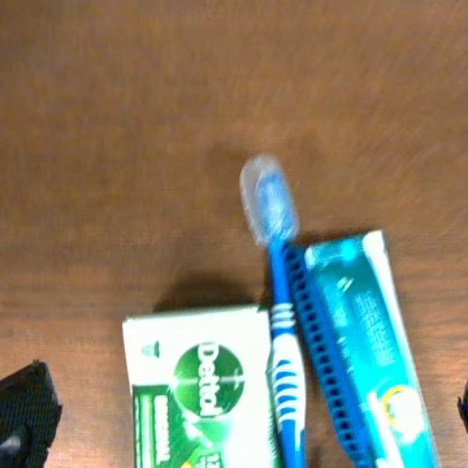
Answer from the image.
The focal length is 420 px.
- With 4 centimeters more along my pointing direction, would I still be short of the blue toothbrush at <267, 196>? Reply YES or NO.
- YES.
